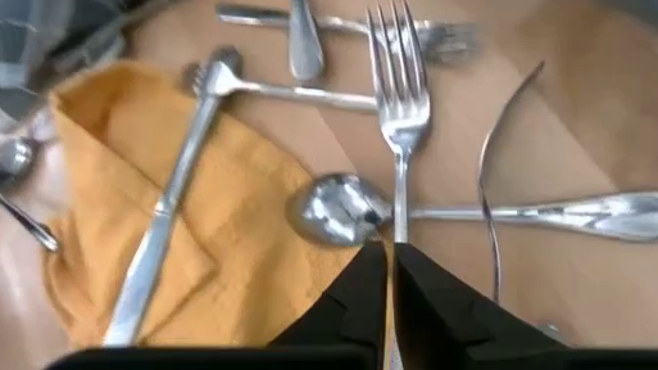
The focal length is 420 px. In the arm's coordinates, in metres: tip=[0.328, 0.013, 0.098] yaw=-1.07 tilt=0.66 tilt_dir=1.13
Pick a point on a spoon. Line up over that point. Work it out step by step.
Spoon: pixel (475, 213)
Where the gripper would land: (462, 255)
Offset right in the image ≈ 0.007 m
Offset up in the image ≈ 0.020 m
Image right, in the arm's axes = (cos(yaw), sin(yaw)) = (cos(-1.07), sin(-1.07)) = (0.480, -0.877)
Image up, in the arm's axes = (-sin(yaw), cos(yaw)) = (0.877, 0.480)
Move = offset right × image right + offset up × image up = 0.007 × (0.480, -0.877) + 0.020 × (0.877, 0.480) = (0.021, 0.003) m
New position = tip + move = (0.328, 0.013) + (0.021, 0.003) = (0.349, 0.016) m
Length of the move = √(0.021² + 0.003²) = 0.021 m
Lined up before moving (within 0.02 m)? 0.021 ≥ 0.02, so no
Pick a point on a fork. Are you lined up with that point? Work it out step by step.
Fork: pixel (400, 112)
Where the gripper would land: (462, 255)
Offset right in the image ≈ -0.026 m
Offset up in the image ≈ 0.073 m
Image right, in the arm's axes = (cos(yaw), sin(yaw)) = (cos(-1.07), sin(-1.07)) = (0.480, -0.877)
Image up, in the arm's axes = (-sin(yaw), cos(yaw)) = (0.877, 0.480)
Move = offset right × image right + offset up × image up = -0.026 × (0.480, -0.877) + 0.073 × (0.877, 0.480) = (0.052, 0.058) m
New position = tip + move = (0.328, 0.013) + (0.052, 0.058) = (0.380, 0.071) m
Length of the move = √(0.052² + 0.058²) = 0.078 m
Lined up (within 0.02 m)? 0.078 ≥ 0.02, so no
